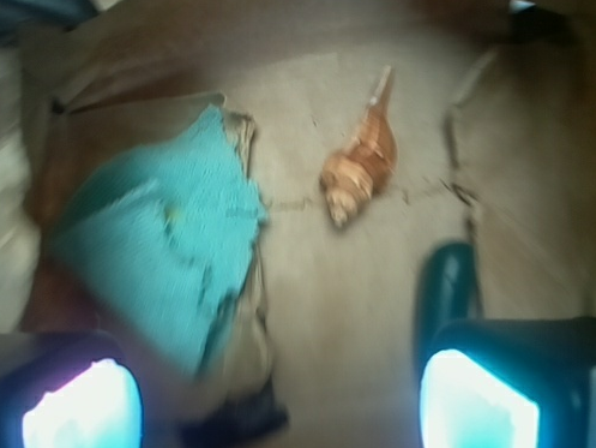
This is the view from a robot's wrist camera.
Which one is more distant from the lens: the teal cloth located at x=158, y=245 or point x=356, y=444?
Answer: Point x=356, y=444 sits farther back.
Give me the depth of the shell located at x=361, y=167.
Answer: About 17.0 centimeters.
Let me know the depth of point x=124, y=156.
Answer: 17.0 centimeters from the camera.
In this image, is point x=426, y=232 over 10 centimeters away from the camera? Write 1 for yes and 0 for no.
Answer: 1
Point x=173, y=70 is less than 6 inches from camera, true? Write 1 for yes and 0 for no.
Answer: 0
